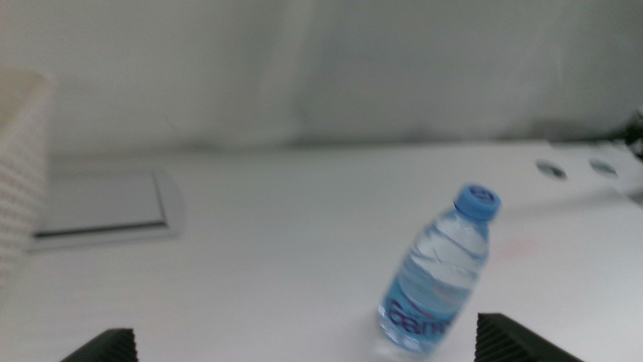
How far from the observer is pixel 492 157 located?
2.144 feet

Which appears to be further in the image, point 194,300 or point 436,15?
point 436,15

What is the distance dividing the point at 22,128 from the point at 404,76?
478mm

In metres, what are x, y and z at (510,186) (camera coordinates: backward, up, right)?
(-0.613, 0.000, 0.247)

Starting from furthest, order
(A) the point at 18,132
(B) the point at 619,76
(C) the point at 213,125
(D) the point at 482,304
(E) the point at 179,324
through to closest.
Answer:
(B) the point at 619,76
(C) the point at 213,125
(D) the point at 482,304
(E) the point at 179,324
(A) the point at 18,132

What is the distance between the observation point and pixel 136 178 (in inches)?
19.98

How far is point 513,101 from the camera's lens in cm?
77.0

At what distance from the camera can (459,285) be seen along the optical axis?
33.0 centimetres

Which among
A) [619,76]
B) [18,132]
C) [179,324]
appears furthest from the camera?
[619,76]

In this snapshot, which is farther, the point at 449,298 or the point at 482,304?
the point at 482,304

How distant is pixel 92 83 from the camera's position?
49.2cm

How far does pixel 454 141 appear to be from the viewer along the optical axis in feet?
2.54

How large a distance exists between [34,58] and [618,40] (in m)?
0.86

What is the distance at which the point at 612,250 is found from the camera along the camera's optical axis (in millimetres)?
544

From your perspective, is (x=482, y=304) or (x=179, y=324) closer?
(x=179, y=324)

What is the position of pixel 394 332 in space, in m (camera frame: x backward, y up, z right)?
(-0.378, -0.121, 0.056)

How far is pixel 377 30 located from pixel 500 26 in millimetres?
208

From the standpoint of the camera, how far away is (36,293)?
37.6cm

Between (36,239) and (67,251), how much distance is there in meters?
0.03

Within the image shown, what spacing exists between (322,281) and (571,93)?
62.9cm

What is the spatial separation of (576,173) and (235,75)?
0.50 meters

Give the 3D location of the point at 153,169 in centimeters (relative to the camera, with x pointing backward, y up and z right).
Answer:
(-51.9, 2.0, -19.7)

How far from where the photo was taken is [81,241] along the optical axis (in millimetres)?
428
